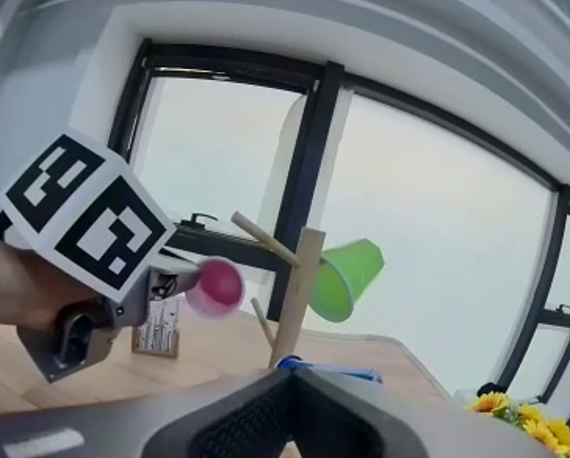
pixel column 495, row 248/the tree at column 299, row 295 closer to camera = The tree at column 299, row 295
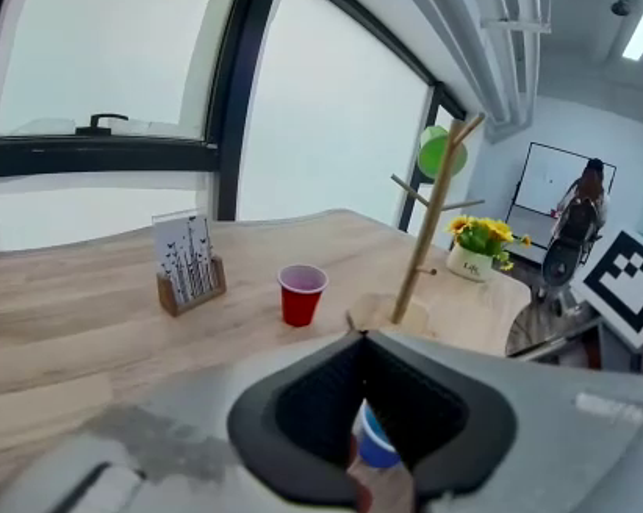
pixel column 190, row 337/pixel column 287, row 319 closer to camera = Pixel column 190, row 337
